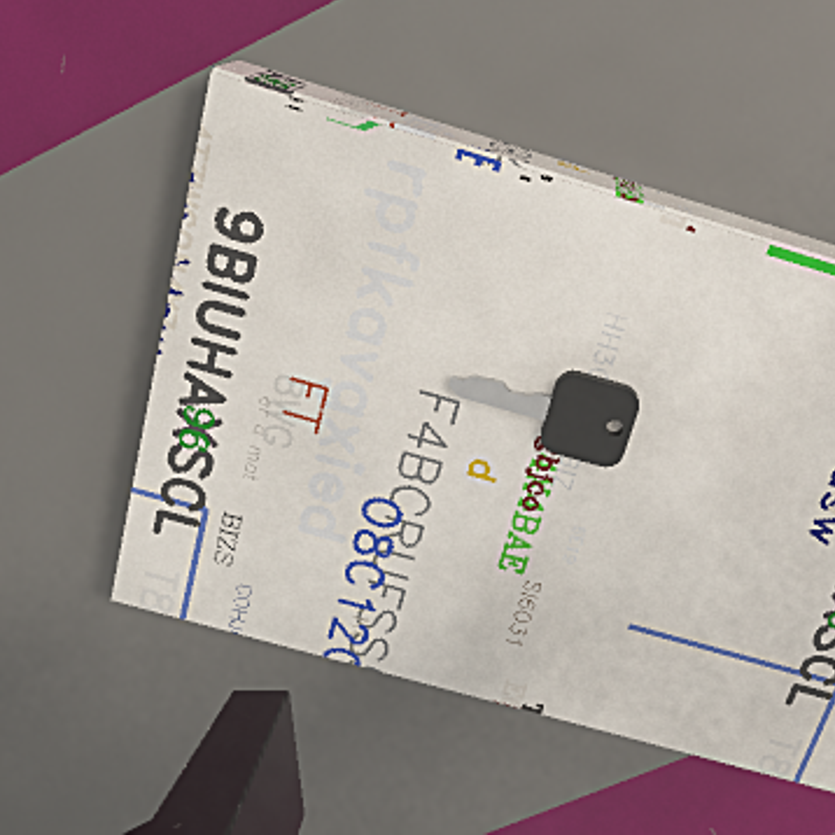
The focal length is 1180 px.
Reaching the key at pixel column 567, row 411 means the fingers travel 0.008m left, 0.003m up and 0.125m forward.
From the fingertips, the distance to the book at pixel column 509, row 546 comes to 0.135m.
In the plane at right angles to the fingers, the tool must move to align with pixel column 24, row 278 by 0.142m left and 0.028m up.
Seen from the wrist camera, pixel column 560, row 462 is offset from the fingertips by 0.010m left.
